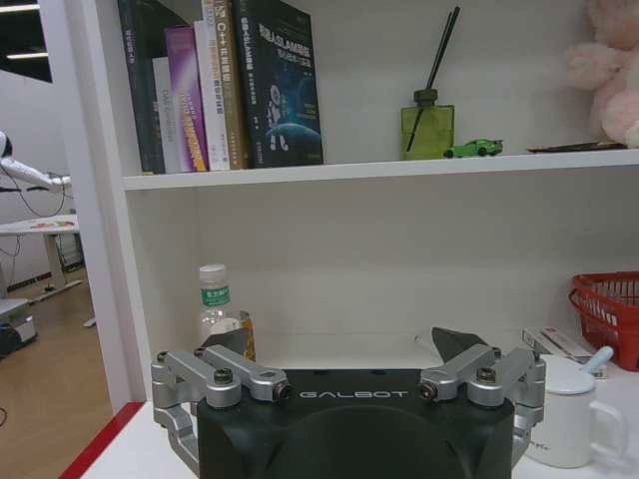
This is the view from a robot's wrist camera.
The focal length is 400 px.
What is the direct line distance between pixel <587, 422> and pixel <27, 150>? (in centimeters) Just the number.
462.9
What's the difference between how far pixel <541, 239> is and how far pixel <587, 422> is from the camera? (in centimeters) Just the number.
29.6
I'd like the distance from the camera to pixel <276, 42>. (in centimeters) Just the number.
56.1
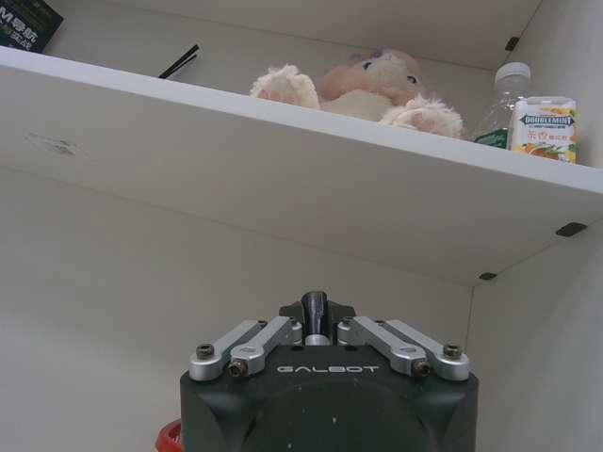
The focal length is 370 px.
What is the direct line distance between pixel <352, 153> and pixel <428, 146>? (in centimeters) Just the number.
4.7
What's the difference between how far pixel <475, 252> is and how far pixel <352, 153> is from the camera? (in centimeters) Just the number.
8.4
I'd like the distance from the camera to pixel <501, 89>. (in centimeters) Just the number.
35.7
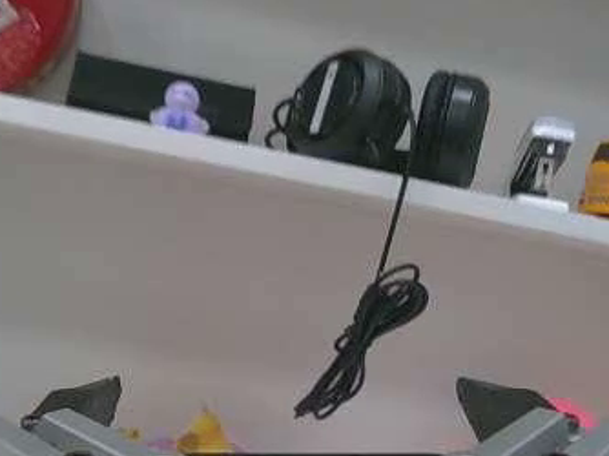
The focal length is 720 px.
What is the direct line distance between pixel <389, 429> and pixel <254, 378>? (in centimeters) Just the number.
15.3
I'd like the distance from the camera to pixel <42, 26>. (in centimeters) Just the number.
59.7
